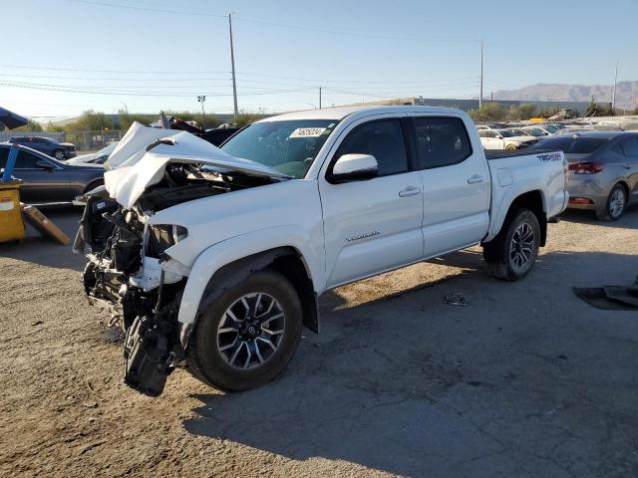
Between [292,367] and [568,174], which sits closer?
[292,367]

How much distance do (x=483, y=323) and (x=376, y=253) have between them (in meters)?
1.37

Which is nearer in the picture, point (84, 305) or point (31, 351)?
point (31, 351)

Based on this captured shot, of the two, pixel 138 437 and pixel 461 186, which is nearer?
pixel 138 437

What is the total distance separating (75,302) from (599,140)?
32.3 ft

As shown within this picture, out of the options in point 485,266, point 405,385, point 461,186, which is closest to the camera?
point 405,385

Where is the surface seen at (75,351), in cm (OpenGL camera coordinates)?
(-209, -96, -461)

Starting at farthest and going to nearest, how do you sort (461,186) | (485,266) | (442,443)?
1. (485,266)
2. (461,186)
3. (442,443)

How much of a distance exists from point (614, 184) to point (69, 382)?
985 centimetres

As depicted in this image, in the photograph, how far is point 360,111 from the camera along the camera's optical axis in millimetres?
4801

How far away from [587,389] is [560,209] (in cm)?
376

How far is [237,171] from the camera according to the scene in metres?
4.11

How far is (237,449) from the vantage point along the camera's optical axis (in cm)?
321

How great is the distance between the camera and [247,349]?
3.85 meters

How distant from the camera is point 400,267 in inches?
199

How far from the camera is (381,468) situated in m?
3.01

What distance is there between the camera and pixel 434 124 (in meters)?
5.41

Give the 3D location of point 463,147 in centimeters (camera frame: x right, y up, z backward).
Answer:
(152, 96, -567)

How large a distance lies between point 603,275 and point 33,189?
10.7m

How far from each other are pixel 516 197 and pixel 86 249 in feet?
15.4

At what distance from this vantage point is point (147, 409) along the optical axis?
3.69m

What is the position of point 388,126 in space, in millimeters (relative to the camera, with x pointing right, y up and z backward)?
(638, 1033, -4945)

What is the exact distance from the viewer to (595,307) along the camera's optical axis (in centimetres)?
555
